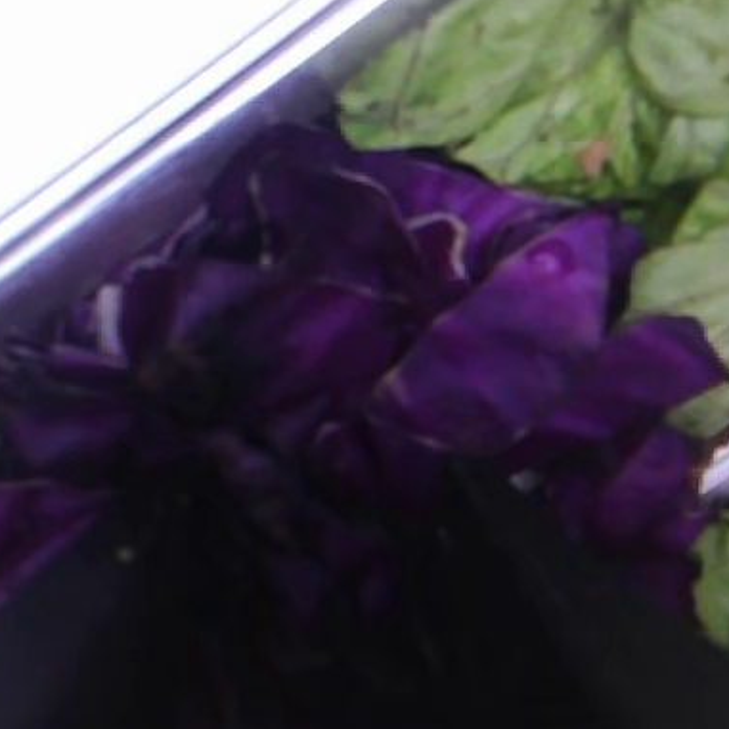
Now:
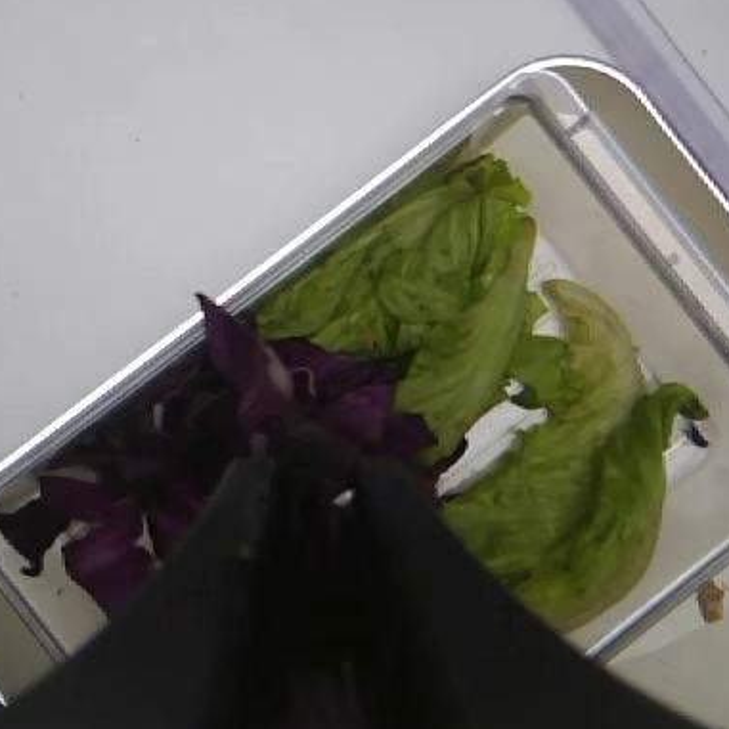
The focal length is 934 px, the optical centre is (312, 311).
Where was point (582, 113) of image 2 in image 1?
out of view
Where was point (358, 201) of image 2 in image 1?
out of view
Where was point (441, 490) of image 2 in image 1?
[709, 485]
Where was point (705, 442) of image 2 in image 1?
out of view
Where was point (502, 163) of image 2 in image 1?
out of view
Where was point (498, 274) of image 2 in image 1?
out of view
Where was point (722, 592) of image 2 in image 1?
out of view
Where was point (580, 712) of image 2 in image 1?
on the gripper
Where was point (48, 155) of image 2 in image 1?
out of view
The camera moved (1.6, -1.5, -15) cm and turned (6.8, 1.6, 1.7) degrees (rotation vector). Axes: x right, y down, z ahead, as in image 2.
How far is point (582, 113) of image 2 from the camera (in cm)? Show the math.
In image 1: out of view, so can't triangulate
Depth ≈ 25.3 cm
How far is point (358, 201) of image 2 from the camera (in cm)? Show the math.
In image 1: out of view, so can't triangulate
Depth ≈ 26.8 cm
